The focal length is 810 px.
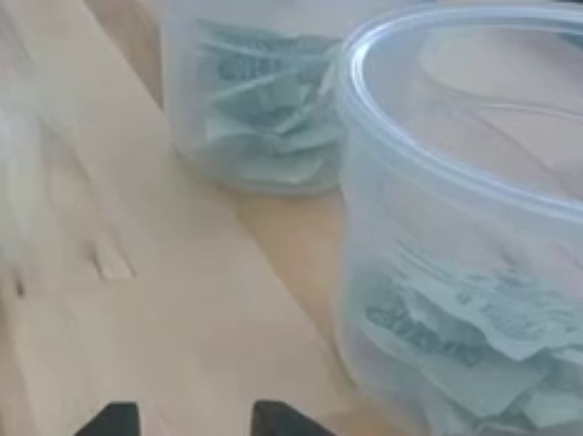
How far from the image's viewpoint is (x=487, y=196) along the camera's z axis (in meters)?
0.16

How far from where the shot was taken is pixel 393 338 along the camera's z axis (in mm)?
211

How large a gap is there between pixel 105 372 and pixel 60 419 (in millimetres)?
22

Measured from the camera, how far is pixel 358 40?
0.21 metres

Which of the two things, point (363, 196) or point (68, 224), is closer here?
point (363, 196)

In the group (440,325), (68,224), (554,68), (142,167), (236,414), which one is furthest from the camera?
(142,167)

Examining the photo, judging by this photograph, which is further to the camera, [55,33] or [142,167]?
[55,33]

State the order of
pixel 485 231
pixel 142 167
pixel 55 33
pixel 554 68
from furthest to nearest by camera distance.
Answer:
pixel 55 33, pixel 142 167, pixel 554 68, pixel 485 231

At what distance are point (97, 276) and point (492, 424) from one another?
0.13 meters

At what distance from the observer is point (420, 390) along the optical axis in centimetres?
20.9

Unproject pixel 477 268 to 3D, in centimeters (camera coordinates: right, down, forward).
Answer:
(3.7, 1.1, 17.8)

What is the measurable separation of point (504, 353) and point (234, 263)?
0.357 ft

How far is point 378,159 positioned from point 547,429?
78 mm

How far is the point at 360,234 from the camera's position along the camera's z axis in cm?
20.6

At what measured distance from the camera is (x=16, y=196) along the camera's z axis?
0.29 meters

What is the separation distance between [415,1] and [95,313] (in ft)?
0.44

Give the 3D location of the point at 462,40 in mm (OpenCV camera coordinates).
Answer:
(43, -46, 232)

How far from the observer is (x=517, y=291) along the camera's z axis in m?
0.18

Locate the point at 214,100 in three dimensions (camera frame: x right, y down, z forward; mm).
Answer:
(-28, -41, 292)

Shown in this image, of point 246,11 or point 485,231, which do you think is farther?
point 246,11

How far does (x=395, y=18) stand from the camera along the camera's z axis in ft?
0.73

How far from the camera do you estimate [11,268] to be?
25.6 cm

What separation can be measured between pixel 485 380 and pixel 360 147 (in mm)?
62
